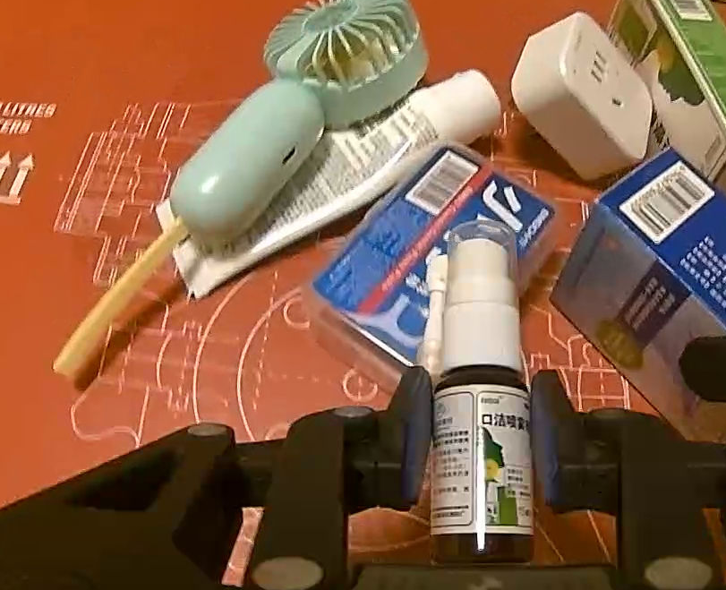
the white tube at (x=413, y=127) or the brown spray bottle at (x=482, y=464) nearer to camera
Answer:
The brown spray bottle.
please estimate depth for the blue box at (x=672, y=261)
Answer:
0.168 meters.
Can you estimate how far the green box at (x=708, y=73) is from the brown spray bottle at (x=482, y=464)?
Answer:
0.184 meters.
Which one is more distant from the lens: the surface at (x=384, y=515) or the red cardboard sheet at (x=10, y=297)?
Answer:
The red cardboard sheet at (x=10, y=297).
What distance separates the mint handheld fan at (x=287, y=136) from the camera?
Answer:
0.230 meters.
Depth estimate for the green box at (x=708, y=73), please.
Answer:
0.219 meters.
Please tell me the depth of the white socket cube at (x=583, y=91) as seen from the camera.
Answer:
0.221 meters.
